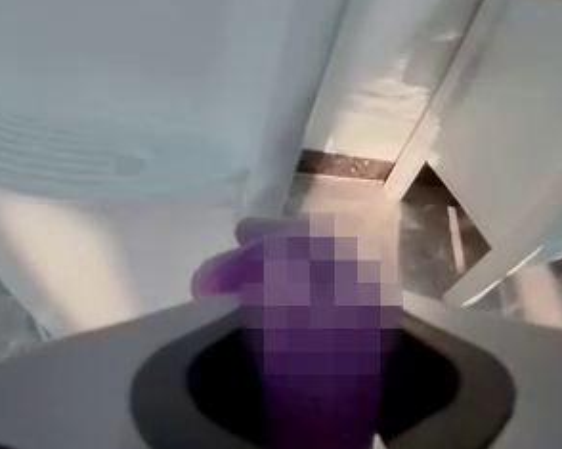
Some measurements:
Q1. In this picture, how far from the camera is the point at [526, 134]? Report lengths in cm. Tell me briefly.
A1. Close to 44.8 centimetres.

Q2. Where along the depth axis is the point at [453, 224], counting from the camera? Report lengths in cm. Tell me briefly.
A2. Estimated at 88.3 centimetres.

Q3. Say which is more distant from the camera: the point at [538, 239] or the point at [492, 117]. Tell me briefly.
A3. The point at [492, 117] lies farther out.

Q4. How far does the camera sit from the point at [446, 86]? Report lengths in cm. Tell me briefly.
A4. It's 62.8 centimetres away.

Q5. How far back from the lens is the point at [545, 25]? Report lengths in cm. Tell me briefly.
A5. About 34.2 centimetres.

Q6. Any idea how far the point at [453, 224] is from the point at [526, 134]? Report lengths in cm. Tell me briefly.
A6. Just about 47.6 centimetres.

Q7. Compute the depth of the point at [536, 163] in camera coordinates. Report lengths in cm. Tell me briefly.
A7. I'd estimate 43.6 centimetres.

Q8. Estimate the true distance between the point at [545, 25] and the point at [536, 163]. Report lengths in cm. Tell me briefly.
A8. Just about 29.7 centimetres.

